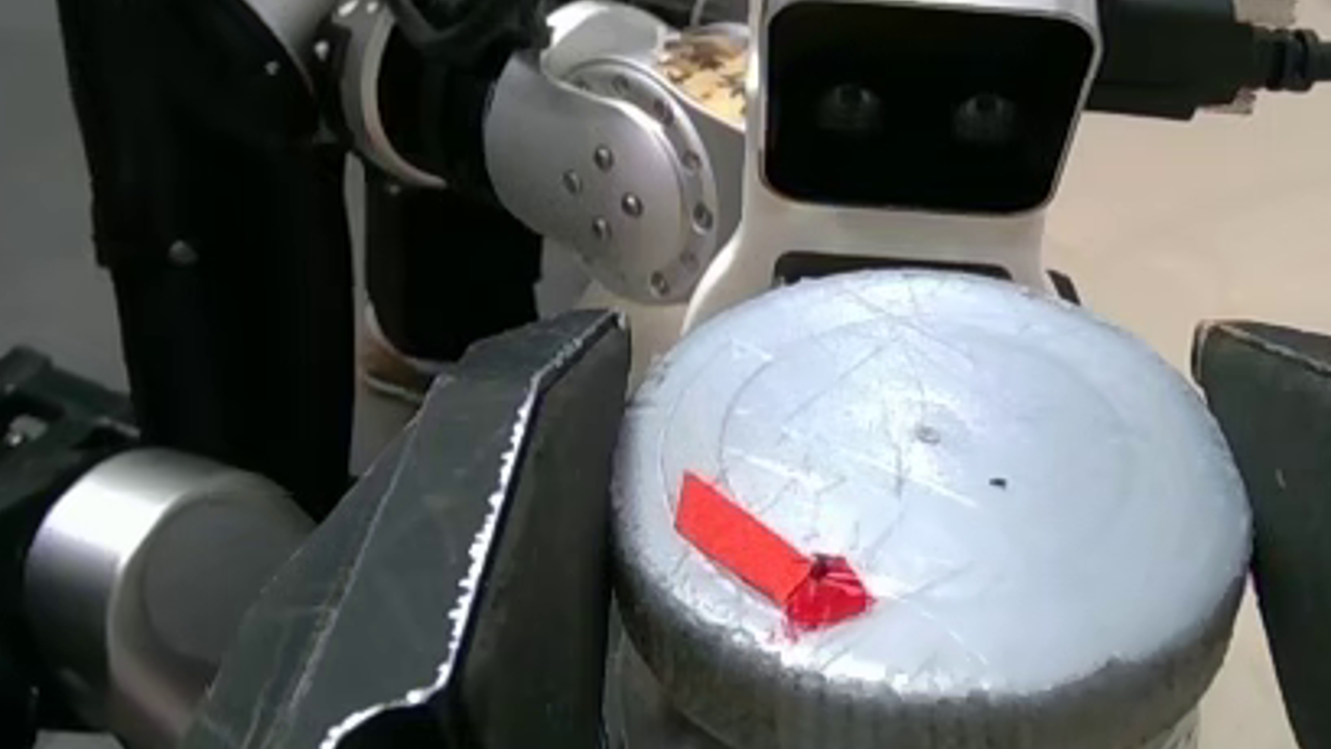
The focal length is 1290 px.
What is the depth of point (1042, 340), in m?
0.104
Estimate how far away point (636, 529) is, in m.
0.085
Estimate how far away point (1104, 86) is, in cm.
18.4
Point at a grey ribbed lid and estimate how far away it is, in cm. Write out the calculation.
Location: (1023, 480)
Edge pixels: (616, 534), (1248, 534)
Apparent size = 1248 - 616 = 632 px
True size ~ 4.2 cm
Depth = focal length * true size / apparent size = 1290 * 4.2 / 632 = 8.6 cm
